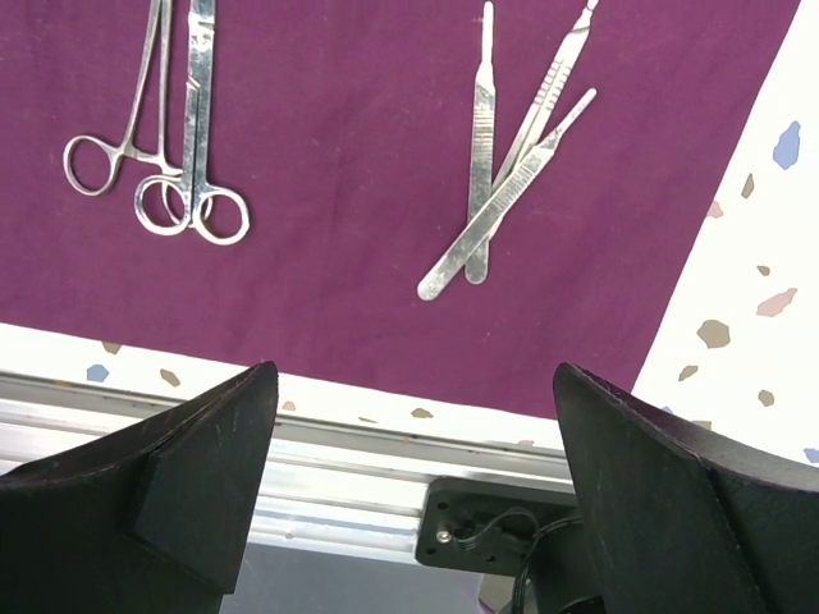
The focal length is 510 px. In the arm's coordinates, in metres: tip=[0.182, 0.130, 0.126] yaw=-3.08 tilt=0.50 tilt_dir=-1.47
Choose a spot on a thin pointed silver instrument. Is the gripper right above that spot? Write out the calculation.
Thin pointed silver instrument: pixel (484, 77)
Where the gripper would land: (421, 266)
Offset right in the picture ~ 0.027 m
Offset up in the picture ~ 0.087 m
Picture right, in the arm's axes = (cos(yaw), sin(yaw)) = (cos(-3.08), sin(-3.08)) = (-0.998, -0.062)
Picture up, in the arm's axes = (-sin(yaw), cos(yaw)) = (0.062, -0.998)
Move = offset right * picture right + offset up * picture up = 0.027 * (-0.998, -0.062) + 0.087 * (0.062, -0.998) = (-0.022, -0.088) m
Goal = tip + move = (0.182, 0.130) + (-0.022, -0.088) = (0.160, 0.042) m
Distance to move = sqrt((-0.022)**2 + (-0.088)**2) = 0.091 m
Lined up (within 0.02 m)? 0.091 >= 0.02, so no
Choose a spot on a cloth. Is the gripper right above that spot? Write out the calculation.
Cloth: pixel (342, 122)
Where the gripper would land: (421, 266)
Offset right in the picture ~ -0.037 m
Offset up in the picture ~ 0.069 m
Picture right, in the arm's axes = (cos(yaw), sin(yaw)) = (cos(-3.08), sin(-3.08)) = (-0.998, -0.062)
Picture up, in the arm's axes = (-sin(yaw), cos(yaw)) = (0.062, -0.998)
Move = offset right * picture right + offset up * picture up = -0.037 * (-0.998, -0.062) + 0.069 * (0.062, -0.998) = (0.041, -0.067) m
Goal = tip + move = (0.182, 0.130) + (0.041, -0.067) = (0.223, 0.063) m
Distance to move = sqrt(0.041**2 + (-0.067)**2) = 0.079 m
Lined up (within 0.02 m)? 0.079 >= 0.02, so no
